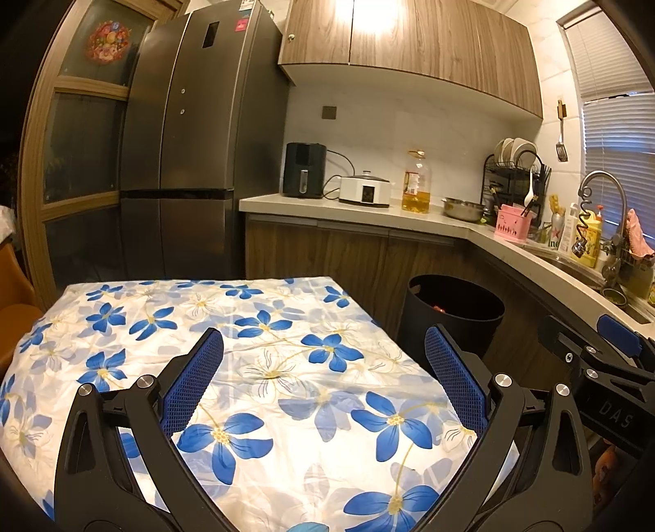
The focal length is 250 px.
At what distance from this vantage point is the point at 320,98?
1.322 m

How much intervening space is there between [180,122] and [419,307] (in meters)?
1.081

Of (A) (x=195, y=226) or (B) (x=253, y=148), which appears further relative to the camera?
(B) (x=253, y=148)

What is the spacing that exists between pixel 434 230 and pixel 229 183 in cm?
83.8

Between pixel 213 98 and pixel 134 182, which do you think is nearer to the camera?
pixel 213 98

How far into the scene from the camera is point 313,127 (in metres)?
1.384

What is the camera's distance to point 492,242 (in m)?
0.700

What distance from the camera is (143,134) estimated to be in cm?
82.5

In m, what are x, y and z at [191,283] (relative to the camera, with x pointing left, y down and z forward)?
(0.321, 0.055, 0.538)

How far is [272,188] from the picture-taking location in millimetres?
1376

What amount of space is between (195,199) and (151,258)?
16.49 inches

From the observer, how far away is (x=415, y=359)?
0.437m

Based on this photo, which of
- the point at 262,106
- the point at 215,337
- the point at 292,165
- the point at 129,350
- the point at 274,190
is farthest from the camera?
the point at 274,190

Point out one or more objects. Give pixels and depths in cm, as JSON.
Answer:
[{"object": "flowered cloth", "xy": [254, 368], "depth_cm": 31.4}]

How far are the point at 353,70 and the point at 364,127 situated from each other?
39.0 centimetres

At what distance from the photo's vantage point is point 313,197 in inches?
50.45

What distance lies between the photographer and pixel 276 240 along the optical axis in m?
1.045

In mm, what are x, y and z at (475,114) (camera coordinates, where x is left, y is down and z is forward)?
(-981, -951, 1202)
